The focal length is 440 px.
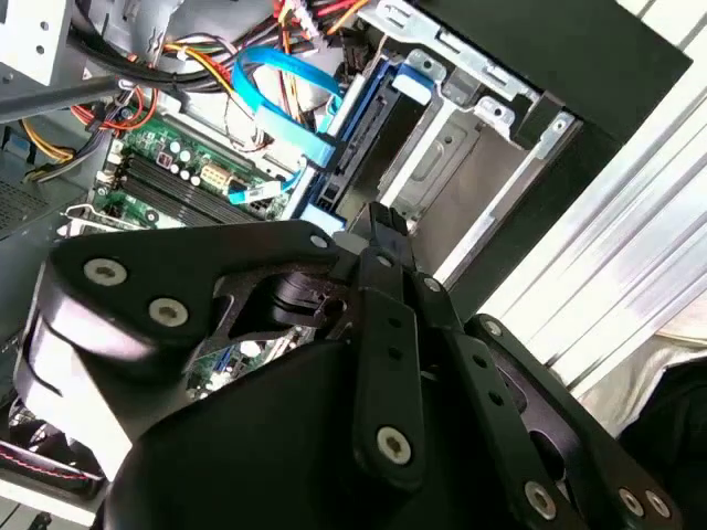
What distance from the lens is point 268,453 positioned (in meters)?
0.062

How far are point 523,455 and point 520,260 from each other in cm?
13.5

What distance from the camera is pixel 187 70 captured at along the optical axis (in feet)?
0.944

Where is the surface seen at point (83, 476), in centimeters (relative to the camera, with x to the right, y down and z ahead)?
(-19.7, 15.6, 31.6)

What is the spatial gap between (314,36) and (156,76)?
161mm

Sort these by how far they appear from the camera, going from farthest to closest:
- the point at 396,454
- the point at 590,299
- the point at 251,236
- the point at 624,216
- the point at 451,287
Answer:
the point at 590,299
the point at 624,216
the point at 451,287
the point at 251,236
the point at 396,454

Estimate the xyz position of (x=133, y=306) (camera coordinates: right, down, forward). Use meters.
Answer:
(-0.034, 0.007, 0.068)

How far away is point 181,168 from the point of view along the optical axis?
34.8 cm

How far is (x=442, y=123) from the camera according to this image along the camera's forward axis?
19.0cm

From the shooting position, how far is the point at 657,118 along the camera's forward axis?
328 mm

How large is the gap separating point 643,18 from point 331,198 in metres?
0.267

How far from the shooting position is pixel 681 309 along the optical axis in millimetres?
396

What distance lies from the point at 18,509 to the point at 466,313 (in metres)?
1.647

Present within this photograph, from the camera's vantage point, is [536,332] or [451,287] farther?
[536,332]

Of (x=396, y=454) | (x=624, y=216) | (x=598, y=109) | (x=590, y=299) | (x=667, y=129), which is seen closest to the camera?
(x=396, y=454)

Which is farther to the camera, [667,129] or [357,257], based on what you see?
[667,129]

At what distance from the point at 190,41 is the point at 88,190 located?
0.165m

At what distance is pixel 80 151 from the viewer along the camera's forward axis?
1.110 feet

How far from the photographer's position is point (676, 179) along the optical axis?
0.347m

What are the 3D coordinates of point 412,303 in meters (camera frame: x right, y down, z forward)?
(0.017, 0.011, 0.124)

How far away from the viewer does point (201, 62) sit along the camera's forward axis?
26.4 cm

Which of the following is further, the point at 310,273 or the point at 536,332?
the point at 536,332
